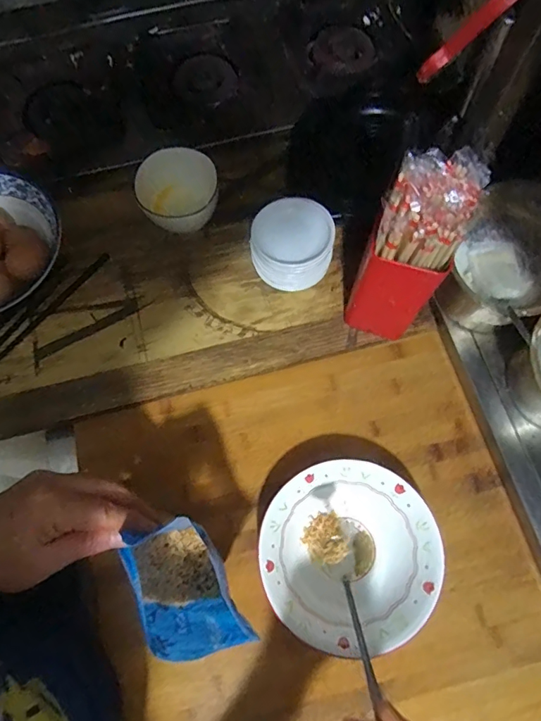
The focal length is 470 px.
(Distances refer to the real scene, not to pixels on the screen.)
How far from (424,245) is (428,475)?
0.910 ft

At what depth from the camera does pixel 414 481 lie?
1.776 feet

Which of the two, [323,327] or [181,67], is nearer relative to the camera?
[323,327]

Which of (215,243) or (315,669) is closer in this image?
(315,669)

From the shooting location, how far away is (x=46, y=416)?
0.54m

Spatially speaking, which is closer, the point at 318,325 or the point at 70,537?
the point at 70,537

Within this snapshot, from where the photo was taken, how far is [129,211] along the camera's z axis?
615mm

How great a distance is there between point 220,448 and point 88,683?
10.24 inches

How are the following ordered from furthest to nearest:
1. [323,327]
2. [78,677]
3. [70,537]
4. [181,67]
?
1. [181,67]
2. [323,327]
3. [78,677]
4. [70,537]

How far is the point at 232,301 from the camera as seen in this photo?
0.59 metres

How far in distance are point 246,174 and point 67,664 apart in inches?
23.53

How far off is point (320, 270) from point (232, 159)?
8.17 inches

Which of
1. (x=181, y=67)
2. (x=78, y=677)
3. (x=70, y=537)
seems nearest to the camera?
(x=70, y=537)

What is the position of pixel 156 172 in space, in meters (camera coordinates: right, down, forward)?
(-0.145, -0.239, 0.599)

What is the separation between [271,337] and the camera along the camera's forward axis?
58.0 centimetres

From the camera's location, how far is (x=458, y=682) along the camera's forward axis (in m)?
0.48

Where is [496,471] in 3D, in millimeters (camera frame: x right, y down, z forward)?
(262, 129, 547)

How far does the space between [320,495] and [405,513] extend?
90 millimetres

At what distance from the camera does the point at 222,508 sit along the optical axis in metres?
0.53

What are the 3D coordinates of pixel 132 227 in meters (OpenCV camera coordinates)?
(-0.178, -0.172, 0.611)

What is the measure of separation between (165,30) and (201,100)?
0.470ft

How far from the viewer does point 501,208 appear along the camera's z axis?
545 mm

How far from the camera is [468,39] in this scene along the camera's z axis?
371 millimetres
